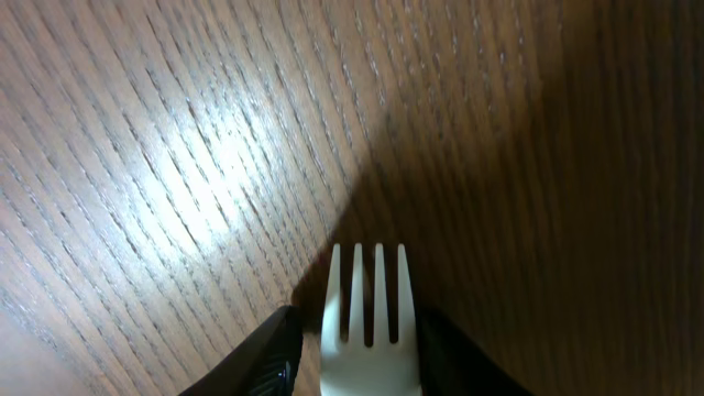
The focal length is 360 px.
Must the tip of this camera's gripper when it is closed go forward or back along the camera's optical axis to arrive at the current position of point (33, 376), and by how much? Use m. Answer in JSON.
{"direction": "forward", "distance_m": 0.020}

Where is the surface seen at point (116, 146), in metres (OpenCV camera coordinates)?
(-0.056, -0.012, 0.082)

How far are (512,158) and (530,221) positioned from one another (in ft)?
0.053

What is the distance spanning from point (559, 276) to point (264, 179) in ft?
0.245

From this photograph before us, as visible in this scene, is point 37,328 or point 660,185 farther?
point 37,328

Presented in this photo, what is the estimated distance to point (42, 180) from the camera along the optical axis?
0.286ft

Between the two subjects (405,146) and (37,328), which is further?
(37,328)

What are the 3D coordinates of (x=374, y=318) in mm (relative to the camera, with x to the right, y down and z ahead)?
(5, 28, 85)

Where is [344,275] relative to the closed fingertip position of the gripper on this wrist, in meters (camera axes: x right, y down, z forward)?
(-0.001, -0.015, -0.006)

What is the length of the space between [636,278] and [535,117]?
0.161ft

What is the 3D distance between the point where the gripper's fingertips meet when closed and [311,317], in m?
0.011

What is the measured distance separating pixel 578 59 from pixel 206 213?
0.087m

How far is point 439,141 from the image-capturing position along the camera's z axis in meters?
0.076

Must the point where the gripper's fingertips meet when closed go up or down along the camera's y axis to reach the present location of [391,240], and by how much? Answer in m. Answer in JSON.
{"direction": "up", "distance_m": 0.024}

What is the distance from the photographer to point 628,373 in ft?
0.317

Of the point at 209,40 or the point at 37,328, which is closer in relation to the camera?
the point at 209,40

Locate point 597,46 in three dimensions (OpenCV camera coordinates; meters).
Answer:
(0.046, -0.029, 0.067)

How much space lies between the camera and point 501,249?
8.5cm

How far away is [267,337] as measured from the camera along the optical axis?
0.248 feet

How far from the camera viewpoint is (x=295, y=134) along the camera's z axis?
3.08 inches

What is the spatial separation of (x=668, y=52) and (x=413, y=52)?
1.89 inches

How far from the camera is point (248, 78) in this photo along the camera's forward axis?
7.4cm

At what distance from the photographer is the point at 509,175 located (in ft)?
0.256

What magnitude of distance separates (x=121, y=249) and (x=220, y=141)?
0.043 meters

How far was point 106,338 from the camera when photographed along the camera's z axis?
0.106 meters
